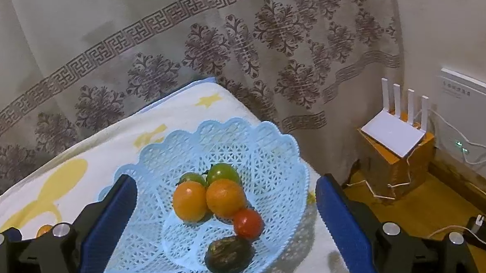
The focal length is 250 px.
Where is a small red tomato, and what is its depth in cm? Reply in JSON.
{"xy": [248, 224], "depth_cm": 19.8}
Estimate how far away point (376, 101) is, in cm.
87.6
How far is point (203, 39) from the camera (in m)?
0.607
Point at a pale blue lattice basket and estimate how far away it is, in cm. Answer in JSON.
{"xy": [156, 266], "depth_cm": 19.9}
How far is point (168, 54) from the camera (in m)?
0.592
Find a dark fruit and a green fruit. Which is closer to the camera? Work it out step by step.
Dark fruit: at (230, 255), depth ≈ 17.0 cm
Green fruit: at (218, 171), depth ≈ 25.4 cm
Compare the depths: 17.0 < 25.4
Answer: dark fruit
